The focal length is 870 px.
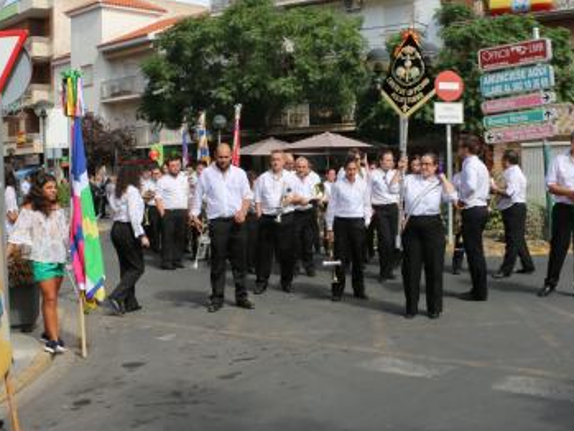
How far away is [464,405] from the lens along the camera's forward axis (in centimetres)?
559

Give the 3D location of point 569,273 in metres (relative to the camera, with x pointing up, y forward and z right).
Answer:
(-0.79, 11.87, 3.83)

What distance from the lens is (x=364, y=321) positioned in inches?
347

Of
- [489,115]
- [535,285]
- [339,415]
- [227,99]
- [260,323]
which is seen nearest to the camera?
[339,415]

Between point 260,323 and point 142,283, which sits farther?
point 142,283

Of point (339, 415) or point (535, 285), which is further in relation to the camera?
point (535, 285)

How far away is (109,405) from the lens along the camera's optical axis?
5999 millimetres

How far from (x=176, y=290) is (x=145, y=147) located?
1453 inches

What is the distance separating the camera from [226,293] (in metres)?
11.1

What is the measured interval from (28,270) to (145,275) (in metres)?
4.38

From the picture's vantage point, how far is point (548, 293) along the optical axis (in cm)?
1000

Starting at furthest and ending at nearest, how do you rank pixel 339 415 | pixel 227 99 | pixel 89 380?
pixel 227 99
pixel 89 380
pixel 339 415

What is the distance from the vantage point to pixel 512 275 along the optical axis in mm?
11879

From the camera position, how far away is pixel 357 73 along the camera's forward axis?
32.9 metres

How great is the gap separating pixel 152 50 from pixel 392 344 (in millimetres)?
39622

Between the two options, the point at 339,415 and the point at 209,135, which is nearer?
the point at 339,415

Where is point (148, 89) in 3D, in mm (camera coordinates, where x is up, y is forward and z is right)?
(5072, 34943, -5569)

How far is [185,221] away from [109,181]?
46.8 feet

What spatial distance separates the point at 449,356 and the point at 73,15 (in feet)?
158

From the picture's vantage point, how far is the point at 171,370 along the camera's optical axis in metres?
6.97

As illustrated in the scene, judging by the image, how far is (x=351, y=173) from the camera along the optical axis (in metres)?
10.3

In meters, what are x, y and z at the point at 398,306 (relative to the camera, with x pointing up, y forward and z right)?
(-1.00, 9.65, 1.23)

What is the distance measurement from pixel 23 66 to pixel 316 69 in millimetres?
25106
